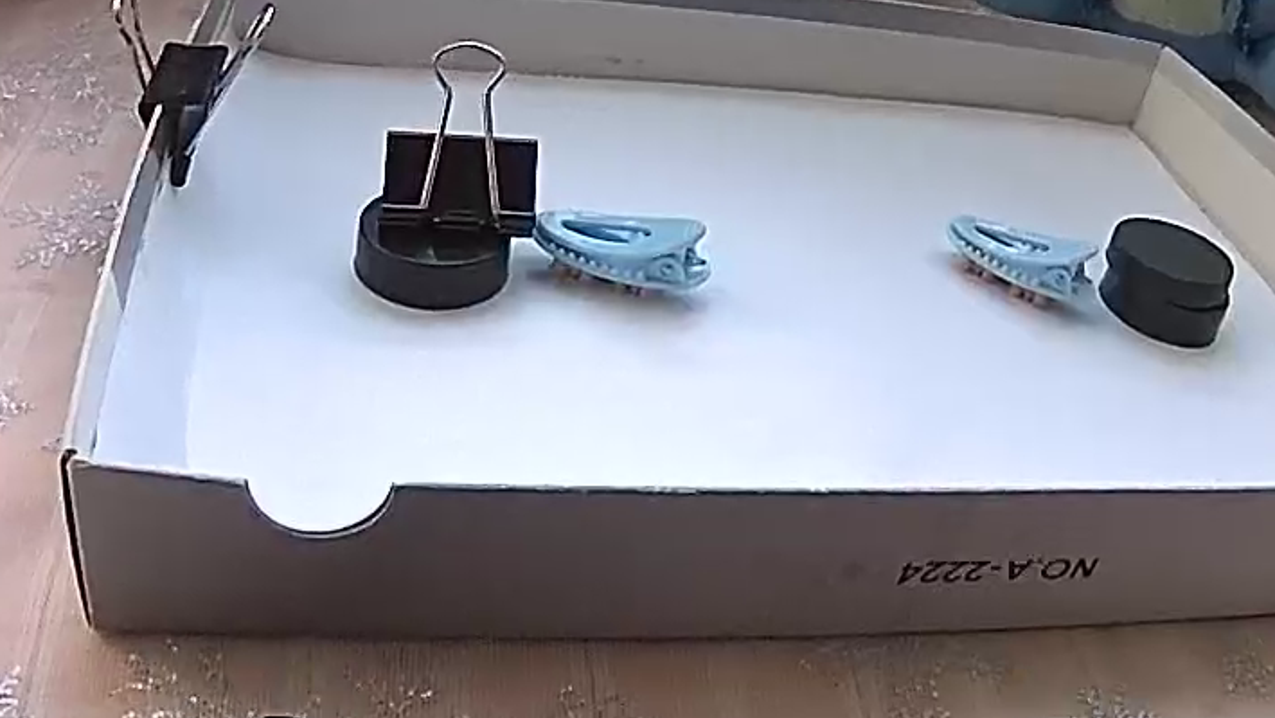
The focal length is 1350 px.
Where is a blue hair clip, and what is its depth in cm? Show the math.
Position in the image: (628, 254)
Opposite edges: (539, 248), (708, 258)
Size in the image = √((708 − 539)² + (258 − 248)²) = 169 px
Real size ≈ 3.7 cm
Distance from the camera = focal length × real size ÷ size in the image = 1350 × 3.7 ÷ 169 = 29.6 cm
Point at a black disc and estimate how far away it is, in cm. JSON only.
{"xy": [430, 263], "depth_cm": 26.8}
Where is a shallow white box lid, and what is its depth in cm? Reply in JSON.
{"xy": [799, 569], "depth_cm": 20.7}
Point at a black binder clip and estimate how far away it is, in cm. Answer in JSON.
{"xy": [461, 168], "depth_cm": 27.7}
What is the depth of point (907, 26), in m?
0.395
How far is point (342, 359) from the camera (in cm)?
25.4
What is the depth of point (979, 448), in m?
0.270
